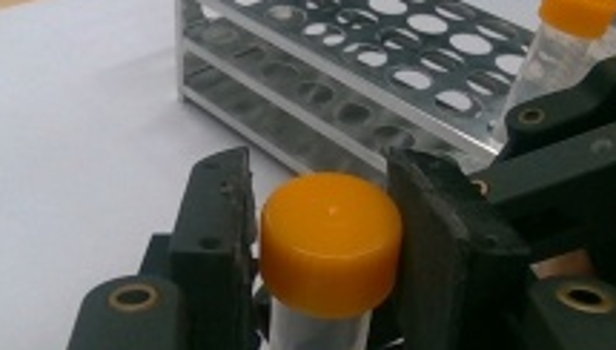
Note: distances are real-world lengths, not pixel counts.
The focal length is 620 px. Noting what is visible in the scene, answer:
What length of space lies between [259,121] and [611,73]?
211 mm

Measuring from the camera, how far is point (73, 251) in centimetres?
25.9

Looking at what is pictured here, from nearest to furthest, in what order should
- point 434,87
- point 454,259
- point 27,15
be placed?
1. point 454,259
2. point 434,87
3. point 27,15

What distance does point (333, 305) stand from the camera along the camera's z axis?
88mm

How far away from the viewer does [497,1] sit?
0.507 meters

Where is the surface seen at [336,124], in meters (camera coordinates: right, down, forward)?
(0.012, -0.022, 0.276)

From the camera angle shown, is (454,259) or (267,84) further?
(267,84)

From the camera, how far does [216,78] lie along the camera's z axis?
1.110 ft

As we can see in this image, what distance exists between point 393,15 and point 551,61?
0.105 m

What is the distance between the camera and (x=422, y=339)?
83mm

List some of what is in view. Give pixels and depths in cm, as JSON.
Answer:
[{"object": "orange cap", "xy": [330, 242], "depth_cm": 8.8}]

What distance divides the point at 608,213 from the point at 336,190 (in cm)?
5.3

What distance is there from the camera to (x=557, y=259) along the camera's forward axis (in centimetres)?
13.2

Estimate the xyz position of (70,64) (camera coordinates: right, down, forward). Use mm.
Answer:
(-145, -67, 370)

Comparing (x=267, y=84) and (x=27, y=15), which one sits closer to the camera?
(x=267, y=84)

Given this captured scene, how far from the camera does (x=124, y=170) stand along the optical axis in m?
0.304

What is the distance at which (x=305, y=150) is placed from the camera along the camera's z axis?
30.1 centimetres
